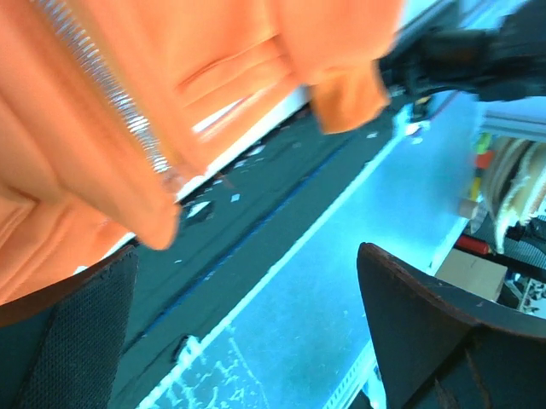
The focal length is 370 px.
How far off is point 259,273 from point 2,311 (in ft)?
0.866

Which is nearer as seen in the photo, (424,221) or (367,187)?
(367,187)

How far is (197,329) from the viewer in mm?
291

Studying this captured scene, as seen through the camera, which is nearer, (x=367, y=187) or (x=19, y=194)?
(x=19, y=194)

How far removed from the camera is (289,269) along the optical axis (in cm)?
37.0

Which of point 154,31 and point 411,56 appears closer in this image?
point 154,31

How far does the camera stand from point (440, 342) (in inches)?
3.42

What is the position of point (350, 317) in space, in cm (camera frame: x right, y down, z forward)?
(11.1, 16.3, 53.9)

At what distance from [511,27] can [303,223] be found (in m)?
0.282

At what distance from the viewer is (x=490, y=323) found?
0.076 m

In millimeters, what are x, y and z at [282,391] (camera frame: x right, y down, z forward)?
(11, 226, 445)

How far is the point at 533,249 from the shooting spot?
14.888ft

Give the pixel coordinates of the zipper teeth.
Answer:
(121, 106)

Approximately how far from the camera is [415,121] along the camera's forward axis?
19.26 inches

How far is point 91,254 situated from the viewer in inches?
7.81

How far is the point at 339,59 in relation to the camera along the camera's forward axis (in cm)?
25.2

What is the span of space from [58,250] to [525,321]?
0.193 m

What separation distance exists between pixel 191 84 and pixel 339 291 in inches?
13.88
